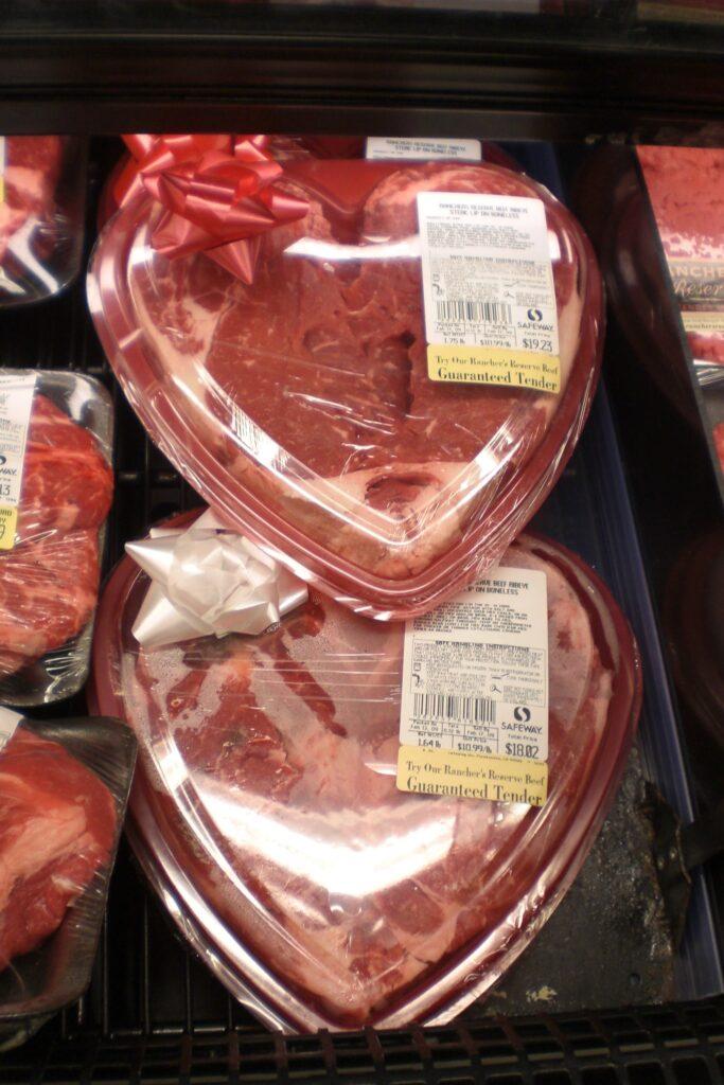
Checking: how far is the silver bow loop at x=209, y=584 from my camera right now? Answer in a sentence.
That's 56.6 cm.
Tell me how far into the scene point x=4, y=566 sits, measured from the camera. Tell me briefly.
Close to 58.2 cm.
What distance separates point x=198, y=298 from the camera? Answer in a sentence.
It's about 60.6 cm away.
